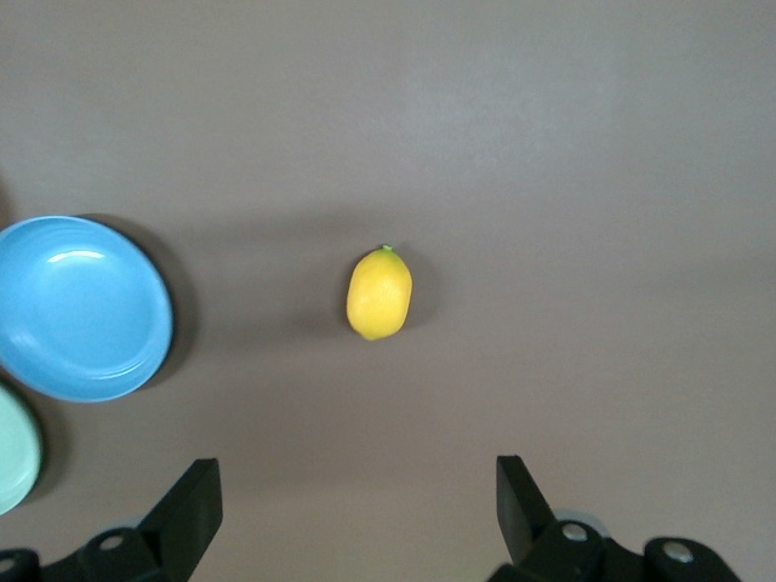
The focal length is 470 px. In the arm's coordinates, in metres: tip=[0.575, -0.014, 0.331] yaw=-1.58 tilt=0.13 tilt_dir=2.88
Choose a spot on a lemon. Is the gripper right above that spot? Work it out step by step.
Lemon: pixel (381, 295)
Going straight down, the gripper lands at: (386, 284)
Error right in the image ≈ -0.005 m
Error up in the image ≈ -0.010 m
Image right, in the arm's axes = (cos(yaw), sin(yaw)) = (cos(-1.58), sin(-1.58)) = (-0.009, -1.000)
Image up, in the arm's axes = (-sin(yaw), cos(yaw)) = (1.000, -0.009)
Move = error right × image right + error up × image up = -0.005 × (-0.009, -1.000) + (-0.010) × (1.000, -0.009) = (-0.010, 0.005) m
Goal = tip + move = (0.575, -0.014) + (-0.010, 0.005) = (0.565, -0.009) m
Length of the move = √((-0.010)² + 0.005²) = 0.011 m
Lined up (within 0.02 m)? 0.011 < 0.02, so yes
